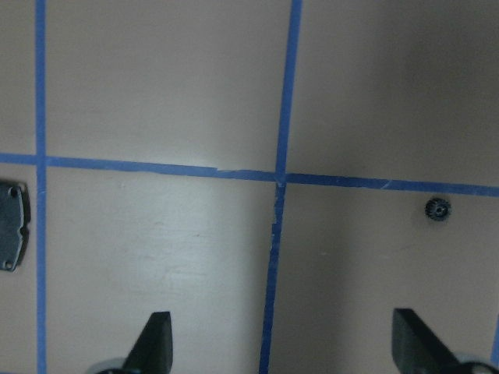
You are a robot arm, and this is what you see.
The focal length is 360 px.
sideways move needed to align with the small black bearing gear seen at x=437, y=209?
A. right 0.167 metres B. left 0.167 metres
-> A
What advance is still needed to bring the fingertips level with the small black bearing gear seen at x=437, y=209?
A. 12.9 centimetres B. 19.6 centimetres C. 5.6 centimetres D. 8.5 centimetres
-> B
